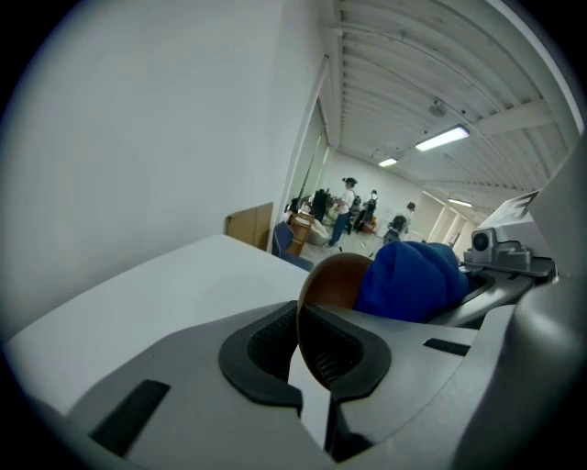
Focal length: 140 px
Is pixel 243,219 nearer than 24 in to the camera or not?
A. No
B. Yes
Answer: A
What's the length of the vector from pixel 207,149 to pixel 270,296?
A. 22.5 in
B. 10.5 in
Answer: A
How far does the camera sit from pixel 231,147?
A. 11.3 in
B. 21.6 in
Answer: B
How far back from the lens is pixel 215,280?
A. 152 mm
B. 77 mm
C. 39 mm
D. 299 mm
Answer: D
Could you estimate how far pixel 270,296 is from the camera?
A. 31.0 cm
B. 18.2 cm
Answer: A
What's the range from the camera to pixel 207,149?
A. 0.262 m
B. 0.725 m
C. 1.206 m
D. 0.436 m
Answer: D
